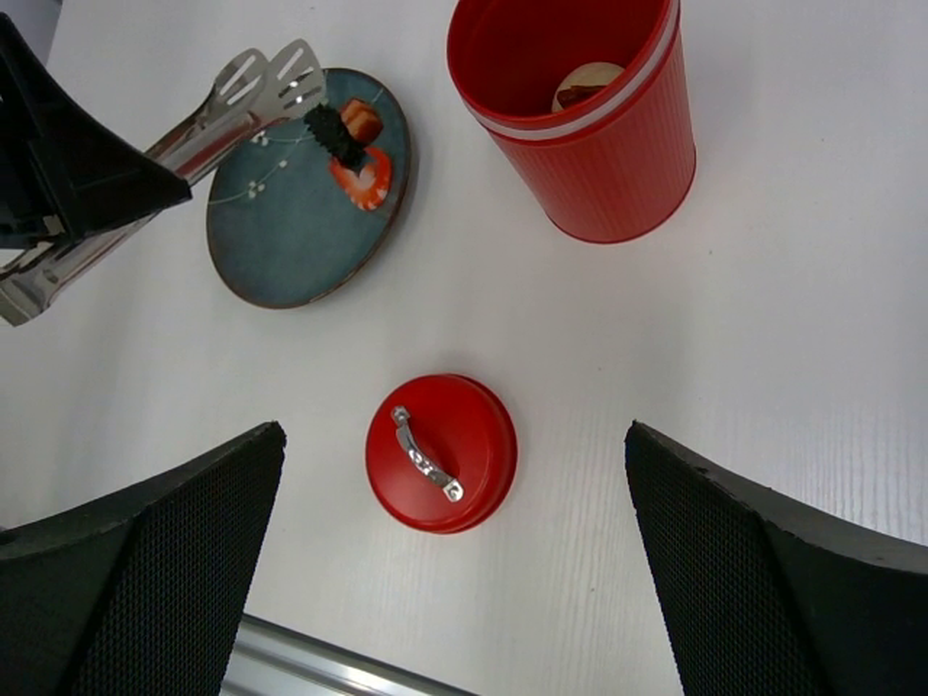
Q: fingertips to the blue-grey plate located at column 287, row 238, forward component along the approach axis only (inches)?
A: 12.2
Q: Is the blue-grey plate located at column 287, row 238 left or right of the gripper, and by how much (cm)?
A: left 14.7
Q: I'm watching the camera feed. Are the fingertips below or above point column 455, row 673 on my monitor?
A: above
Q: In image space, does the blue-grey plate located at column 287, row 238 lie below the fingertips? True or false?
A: false
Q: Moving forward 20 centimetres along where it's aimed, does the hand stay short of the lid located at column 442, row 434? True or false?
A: false
